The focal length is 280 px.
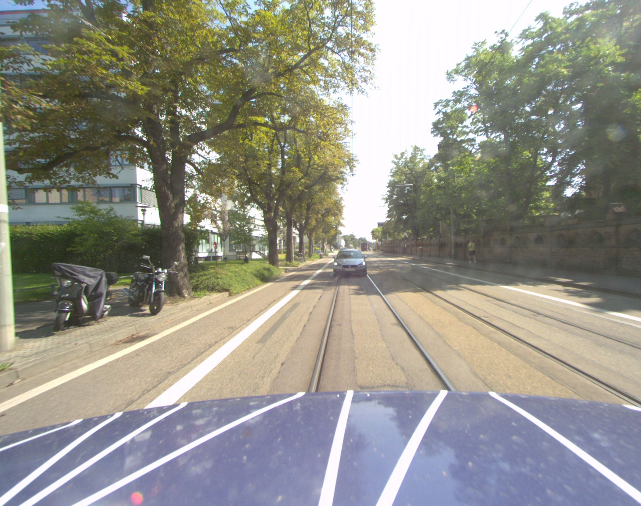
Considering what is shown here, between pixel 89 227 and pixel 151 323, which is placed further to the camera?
pixel 89 227

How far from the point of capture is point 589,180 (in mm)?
19904

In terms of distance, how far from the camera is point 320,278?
587 inches

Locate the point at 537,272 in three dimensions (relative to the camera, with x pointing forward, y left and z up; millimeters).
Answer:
(13212, -11304, -1006)

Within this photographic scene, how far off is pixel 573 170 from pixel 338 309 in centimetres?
2184

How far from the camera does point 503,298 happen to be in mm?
7977

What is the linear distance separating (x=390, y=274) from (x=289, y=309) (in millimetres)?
9874

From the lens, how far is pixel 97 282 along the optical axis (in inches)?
256

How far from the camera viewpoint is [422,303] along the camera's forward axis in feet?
25.4

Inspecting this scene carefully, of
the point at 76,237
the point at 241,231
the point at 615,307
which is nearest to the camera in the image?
the point at 615,307

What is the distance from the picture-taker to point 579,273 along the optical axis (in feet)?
37.1

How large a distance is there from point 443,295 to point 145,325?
27.3 ft

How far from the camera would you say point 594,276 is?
10569 millimetres

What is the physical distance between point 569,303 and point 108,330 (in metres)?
11.4

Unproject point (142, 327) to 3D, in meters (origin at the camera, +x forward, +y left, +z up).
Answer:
(6.66, 3.90, -1.66)

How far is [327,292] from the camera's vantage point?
10295mm

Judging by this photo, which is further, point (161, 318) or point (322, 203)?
point (322, 203)

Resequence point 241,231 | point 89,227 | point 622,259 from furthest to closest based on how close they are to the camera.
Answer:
1. point 241,231
2. point 89,227
3. point 622,259

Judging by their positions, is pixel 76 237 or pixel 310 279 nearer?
pixel 310 279

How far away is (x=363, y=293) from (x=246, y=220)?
23138 mm

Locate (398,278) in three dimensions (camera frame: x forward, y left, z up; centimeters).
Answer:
(1417, -419, -133)

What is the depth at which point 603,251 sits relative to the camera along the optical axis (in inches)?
401

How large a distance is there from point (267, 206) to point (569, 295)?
16.0 metres
